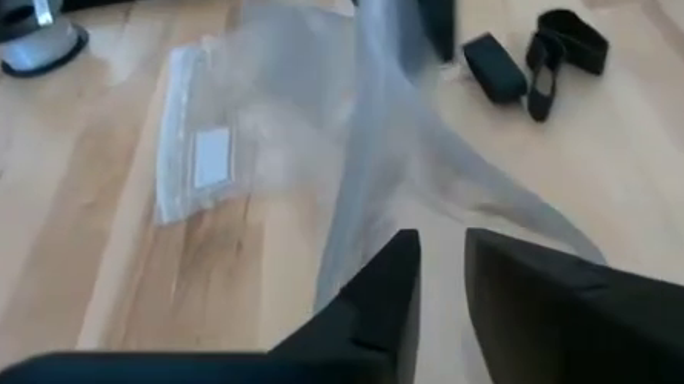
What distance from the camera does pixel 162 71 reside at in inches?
14.65

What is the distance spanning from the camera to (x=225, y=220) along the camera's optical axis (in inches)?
10.90

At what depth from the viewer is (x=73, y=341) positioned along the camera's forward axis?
25.1 cm

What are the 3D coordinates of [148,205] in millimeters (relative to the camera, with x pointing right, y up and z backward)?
(-109, -7, -295)

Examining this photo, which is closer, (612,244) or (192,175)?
(612,244)

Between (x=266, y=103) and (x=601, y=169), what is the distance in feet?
0.676

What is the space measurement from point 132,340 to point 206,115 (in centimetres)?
14.6

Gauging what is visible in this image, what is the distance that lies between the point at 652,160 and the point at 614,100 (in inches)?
1.86

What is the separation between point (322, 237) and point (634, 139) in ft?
0.576

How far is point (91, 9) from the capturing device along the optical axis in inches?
17.79

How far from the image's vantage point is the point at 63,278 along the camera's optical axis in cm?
27.5

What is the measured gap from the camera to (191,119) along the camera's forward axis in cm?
33.2

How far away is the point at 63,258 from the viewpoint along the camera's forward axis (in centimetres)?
28.4

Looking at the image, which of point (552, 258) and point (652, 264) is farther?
point (652, 264)

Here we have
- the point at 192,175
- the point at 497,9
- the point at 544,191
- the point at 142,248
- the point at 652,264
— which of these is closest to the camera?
the point at 652,264

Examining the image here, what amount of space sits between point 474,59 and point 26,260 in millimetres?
278

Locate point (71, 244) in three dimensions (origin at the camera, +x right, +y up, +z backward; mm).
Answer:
(-146, -28, -289)

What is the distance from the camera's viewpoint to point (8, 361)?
0.829ft

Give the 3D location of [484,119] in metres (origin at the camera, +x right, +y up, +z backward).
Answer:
(0.084, 0.043, -0.284)

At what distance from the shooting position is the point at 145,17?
42.6 centimetres

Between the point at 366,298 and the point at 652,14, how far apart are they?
343 millimetres

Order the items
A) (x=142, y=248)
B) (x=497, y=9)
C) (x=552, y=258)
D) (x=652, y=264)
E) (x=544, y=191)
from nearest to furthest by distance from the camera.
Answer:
1. (x=552, y=258)
2. (x=652, y=264)
3. (x=544, y=191)
4. (x=142, y=248)
5. (x=497, y=9)
